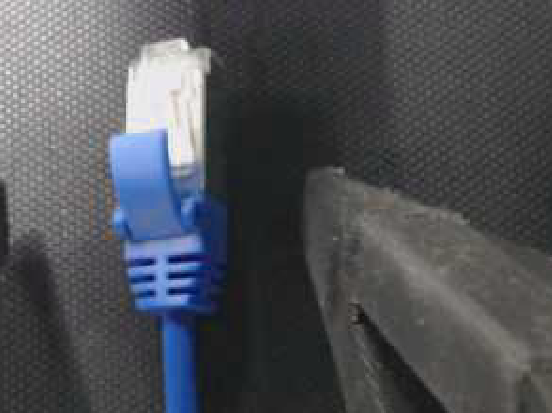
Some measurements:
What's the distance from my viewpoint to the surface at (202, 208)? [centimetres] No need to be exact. 15 cm.
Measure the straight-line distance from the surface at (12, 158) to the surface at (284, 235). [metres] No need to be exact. 0.04 m.
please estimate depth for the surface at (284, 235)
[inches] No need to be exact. 6 in.
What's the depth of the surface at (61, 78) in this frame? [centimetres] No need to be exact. 17 cm.
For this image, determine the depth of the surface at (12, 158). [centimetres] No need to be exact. 16 cm.
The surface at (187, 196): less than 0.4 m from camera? Yes.
